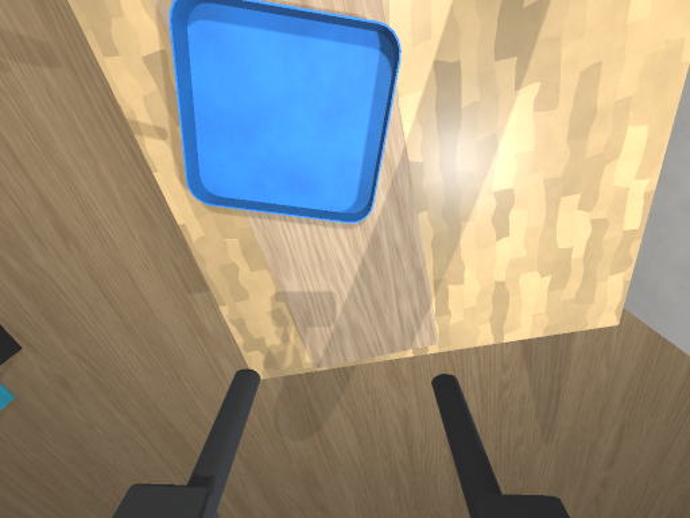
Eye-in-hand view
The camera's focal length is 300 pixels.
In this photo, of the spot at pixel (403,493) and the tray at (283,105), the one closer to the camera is the tray at (283,105).
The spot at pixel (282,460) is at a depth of 69 inches.
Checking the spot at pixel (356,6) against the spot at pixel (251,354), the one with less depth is the spot at pixel (356,6).
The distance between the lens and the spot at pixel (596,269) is 18 inches.
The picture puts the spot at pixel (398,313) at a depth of 20 inches.
